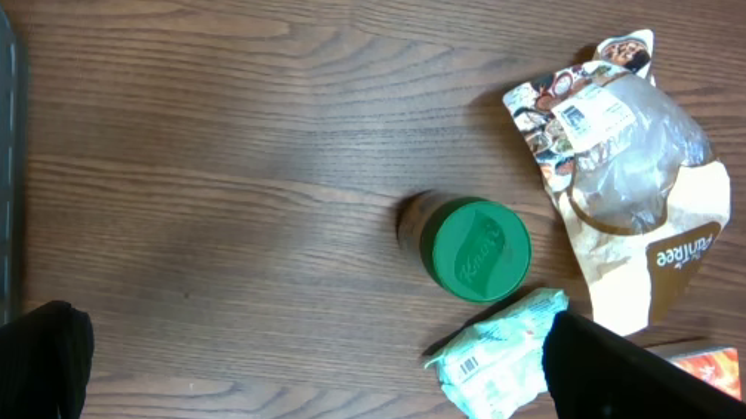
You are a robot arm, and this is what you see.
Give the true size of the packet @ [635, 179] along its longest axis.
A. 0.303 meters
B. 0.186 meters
B. 0.186 meters

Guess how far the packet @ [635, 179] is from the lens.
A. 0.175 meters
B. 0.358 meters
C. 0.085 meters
B. 0.358 meters

